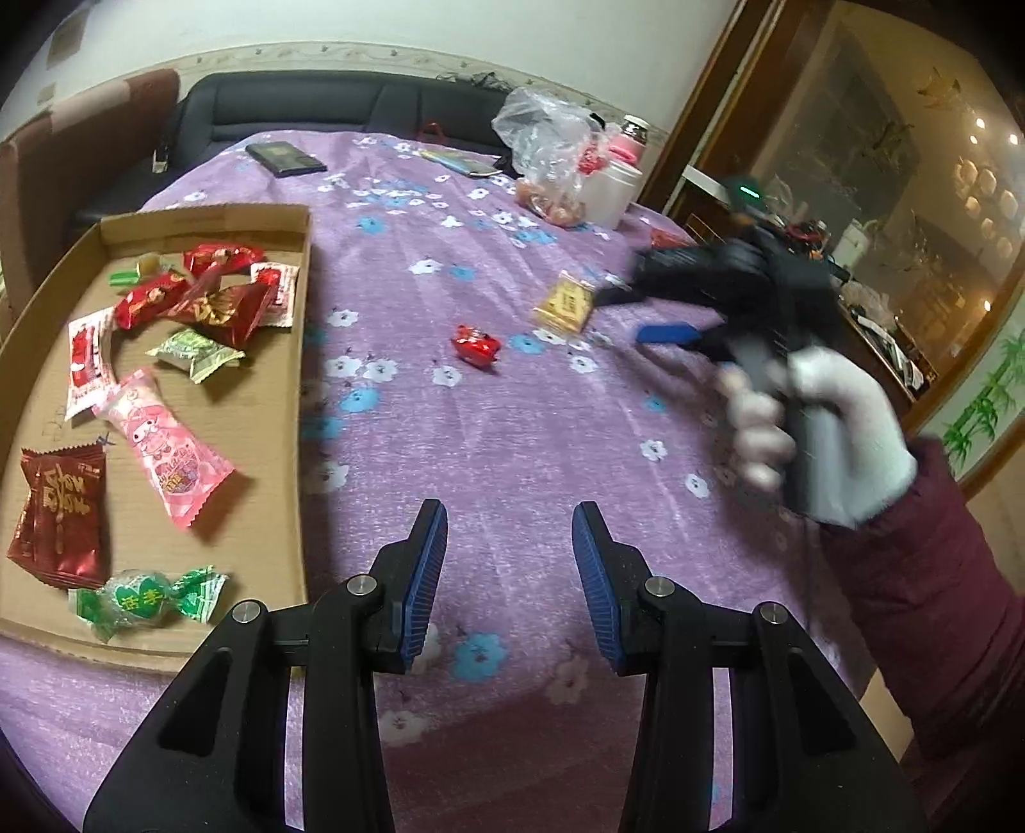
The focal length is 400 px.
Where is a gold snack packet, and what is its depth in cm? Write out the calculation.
Position in the image: (564, 306)
Opposite edges: (548, 294), (590, 316)
Span in the image = sqrt((590 - 548)**2 + (316 - 294)**2) = 47 px
Actual span ~ 4.1 cm
Distance = focal length * actual span / span in the image = 400 * 4.1 / 47 = 34.9 cm
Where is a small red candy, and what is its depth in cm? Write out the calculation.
Position in the image: (476, 345)
Opposite edges: (453, 337), (497, 357)
Span in the image = sqrt((497 - 453)**2 + (357 - 337)**2) = 48 px
Actual span ~ 3.0 cm
Distance = focal length * actual span / span in the image = 400 * 3.0 / 48 = 25.0 cm
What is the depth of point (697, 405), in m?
0.307
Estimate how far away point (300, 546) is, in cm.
11.2
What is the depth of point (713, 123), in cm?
120.3
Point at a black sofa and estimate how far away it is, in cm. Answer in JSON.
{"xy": [308, 106], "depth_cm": 94.6}
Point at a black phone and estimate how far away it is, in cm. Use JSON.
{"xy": [286, 157], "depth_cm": 38.4}
